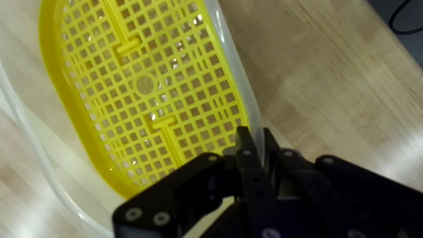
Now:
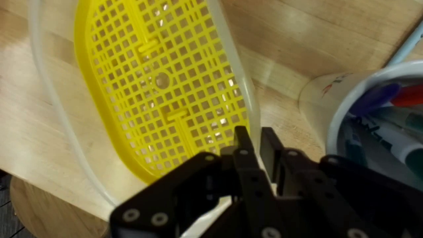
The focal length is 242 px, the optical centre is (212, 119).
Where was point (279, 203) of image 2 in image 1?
on the gripper
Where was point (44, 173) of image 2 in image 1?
out of view
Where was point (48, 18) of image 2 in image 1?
out of view
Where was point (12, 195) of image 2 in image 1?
out of view
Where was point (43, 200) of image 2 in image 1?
out of view
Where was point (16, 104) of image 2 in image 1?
out of view
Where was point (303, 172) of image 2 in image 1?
on the gripper
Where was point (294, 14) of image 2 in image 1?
hidden
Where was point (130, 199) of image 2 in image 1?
on the gripper
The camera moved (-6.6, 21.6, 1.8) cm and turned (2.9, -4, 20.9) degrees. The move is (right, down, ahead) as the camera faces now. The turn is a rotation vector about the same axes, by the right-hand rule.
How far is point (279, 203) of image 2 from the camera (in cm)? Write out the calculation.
Same point in image 1: it moves with the camera, so can't triangulate
Estimated depth ≈ 9.2 cm
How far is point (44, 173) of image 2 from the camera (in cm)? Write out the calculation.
Same point in image 1: out of view, so can't triangulate
Estimated depth ≈ 32.9 cm
